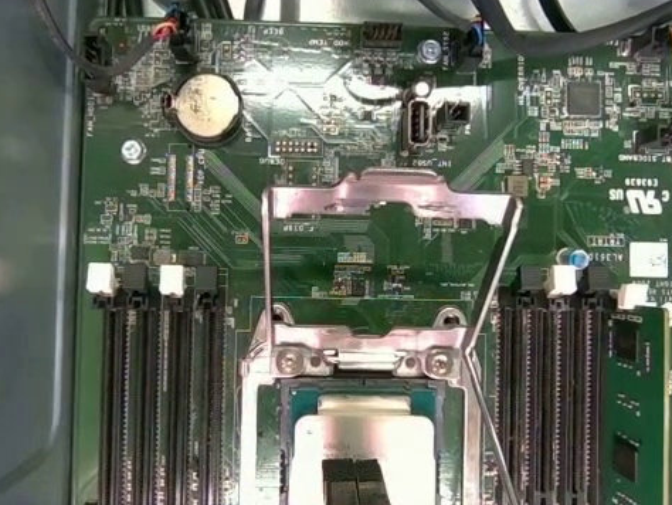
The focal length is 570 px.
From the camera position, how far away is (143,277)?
0.519 feet

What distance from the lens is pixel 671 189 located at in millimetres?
188

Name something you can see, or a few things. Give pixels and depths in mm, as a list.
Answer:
- motherboard socket (359, 362): 174 mm

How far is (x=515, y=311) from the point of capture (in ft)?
0.590

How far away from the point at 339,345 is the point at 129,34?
0.391 feet

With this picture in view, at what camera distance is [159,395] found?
17.2cm

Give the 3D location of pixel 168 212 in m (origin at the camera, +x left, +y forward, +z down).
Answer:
(0.053, 0.177, -0.013)

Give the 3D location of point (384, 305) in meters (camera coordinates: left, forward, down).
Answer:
(-0.016, 0.180, 0.017)

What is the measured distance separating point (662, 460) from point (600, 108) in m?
0.109

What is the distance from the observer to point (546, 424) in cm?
17.9

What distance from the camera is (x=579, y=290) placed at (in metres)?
0.172

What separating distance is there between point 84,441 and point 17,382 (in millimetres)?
36

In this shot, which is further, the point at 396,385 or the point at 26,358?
the point at 396,385

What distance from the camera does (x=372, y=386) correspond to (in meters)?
0.174

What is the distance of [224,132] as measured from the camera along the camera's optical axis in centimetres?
17.3

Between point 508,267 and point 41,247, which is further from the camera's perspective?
point 508,267

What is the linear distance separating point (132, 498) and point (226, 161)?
0.357 feet

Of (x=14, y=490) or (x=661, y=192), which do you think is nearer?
(x=14, y=490)
